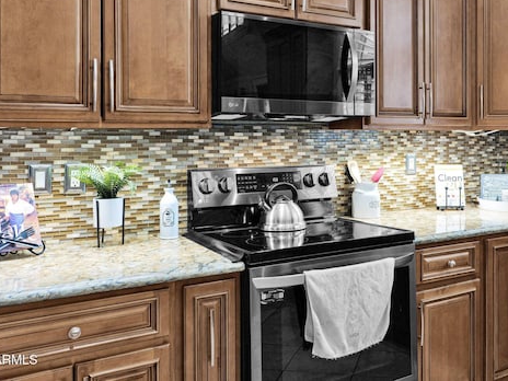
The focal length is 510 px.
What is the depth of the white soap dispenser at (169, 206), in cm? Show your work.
Edge pixels: (169, 181), (169, 239)
Actual size ≈ 24.0 cm
Size in pixels = 239 - 181 = 58 px
Depth = focal length · actual size / size in pixels = 510 · 24.0 / 58 = 211.0 cm
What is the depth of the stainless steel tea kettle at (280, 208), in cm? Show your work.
Edge pixels: (282, 181), (282, 232)
Actual size ≈ 21.5 cm
Size in pixels = 232 - 181 = 51 px
Depth = focal length · actual size / size in pixels = 510 · 21.5 / 51 = 215.0 cm
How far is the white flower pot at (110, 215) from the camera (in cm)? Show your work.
Edge pixels: (108, 198), (108, 229)
Actual size ≈ 11.5 cm
Size in pixels = 229 - 198 = 31 px
Depth = focal length · actual size / size in pixels = 510 · 11.5 / 31 = 189.2 cm
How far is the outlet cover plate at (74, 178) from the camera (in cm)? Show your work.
Edge pixels: (74, 162), (74, 192)
Actual size ≈ 11.9 cm
Size in pixels = 192 - 162 = 30 px
Depth = focal length · actual size / size in pixels = 510 · 11.9 / 30 = 202.3 cm
